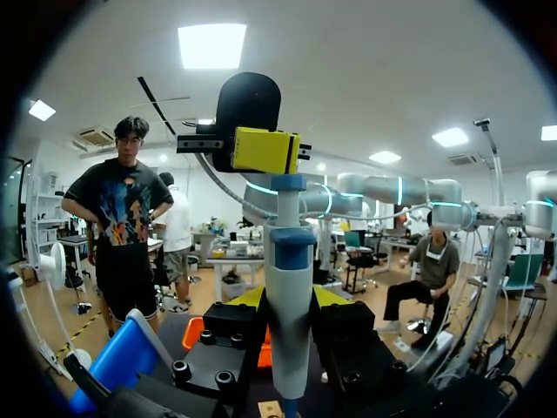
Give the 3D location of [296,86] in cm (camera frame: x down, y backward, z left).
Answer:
(-151.6, -174.5, -10.8)

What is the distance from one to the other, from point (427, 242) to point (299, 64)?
213.8 centimetres

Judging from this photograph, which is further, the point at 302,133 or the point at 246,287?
the point at 302,133

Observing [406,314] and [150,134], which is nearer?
[406,314]

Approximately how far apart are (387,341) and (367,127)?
3.019 meters

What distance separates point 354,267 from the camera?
295.1 centimetres

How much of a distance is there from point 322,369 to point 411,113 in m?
2.916

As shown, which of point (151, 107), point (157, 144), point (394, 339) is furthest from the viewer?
point (157, 144)

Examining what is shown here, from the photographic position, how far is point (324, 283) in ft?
7.339

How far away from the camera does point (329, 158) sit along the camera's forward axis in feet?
13.874

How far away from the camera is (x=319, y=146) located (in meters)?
3.736

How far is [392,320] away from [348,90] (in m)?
2.574

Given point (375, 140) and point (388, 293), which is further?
point (375, 140)

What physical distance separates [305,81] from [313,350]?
7.401ft

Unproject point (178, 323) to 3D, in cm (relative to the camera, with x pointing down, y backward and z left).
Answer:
(39.0, -51.5, 39.9)

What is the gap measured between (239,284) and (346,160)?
377.1 cm

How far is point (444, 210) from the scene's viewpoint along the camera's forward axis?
1.530ft

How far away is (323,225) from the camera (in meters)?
2.630

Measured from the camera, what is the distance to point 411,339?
1218 mm

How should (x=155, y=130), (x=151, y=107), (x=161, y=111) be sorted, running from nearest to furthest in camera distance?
1. (x=151, y=107)
2. (x=161, y=111)
3. (x=155, y=130)

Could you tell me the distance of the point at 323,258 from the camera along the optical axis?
2602 millimetres

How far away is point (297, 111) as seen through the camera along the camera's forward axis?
7.730 ft

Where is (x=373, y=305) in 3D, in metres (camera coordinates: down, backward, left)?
(1.189, -2.122, -1.181)
